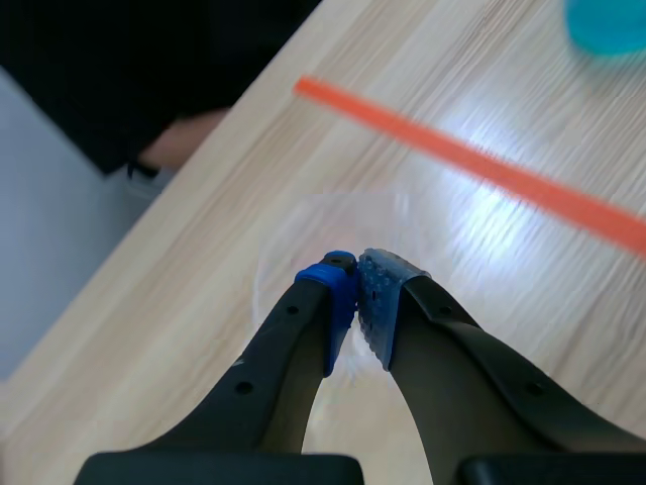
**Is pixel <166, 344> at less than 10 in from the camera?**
No

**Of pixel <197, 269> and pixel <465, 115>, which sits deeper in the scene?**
Pixel <197, 269>

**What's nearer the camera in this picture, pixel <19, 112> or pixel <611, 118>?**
Pixel <611, 118>

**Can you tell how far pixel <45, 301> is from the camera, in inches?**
24.3 in

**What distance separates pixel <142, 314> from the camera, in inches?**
15.1 in

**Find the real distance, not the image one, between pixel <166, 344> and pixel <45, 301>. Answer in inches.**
15.7 in

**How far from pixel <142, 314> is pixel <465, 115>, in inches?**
13.3 in

